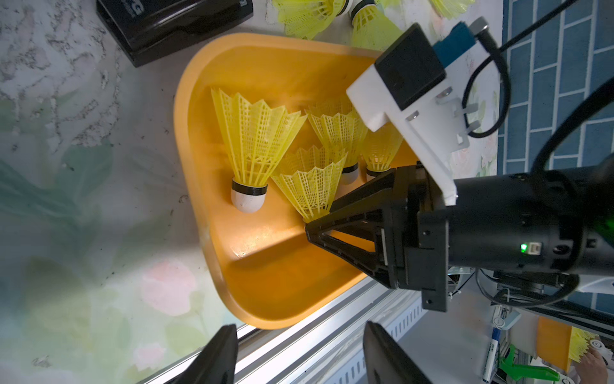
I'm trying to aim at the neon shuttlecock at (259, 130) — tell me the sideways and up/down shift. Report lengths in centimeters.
About 2.6 cm to the left and 6.6 cm up.

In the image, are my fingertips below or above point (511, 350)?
The fingertips appear above point (511, 350) in the image.

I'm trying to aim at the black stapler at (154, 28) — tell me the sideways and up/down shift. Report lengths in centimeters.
About 7.9 cm to the left and 11.6 cm up.

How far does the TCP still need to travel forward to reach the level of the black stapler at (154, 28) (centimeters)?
Close to 8.3 cm.

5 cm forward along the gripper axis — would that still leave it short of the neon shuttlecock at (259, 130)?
yes

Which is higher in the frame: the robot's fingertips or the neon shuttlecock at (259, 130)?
The neon shuttlecock at (259, 130) is higher in the frame.

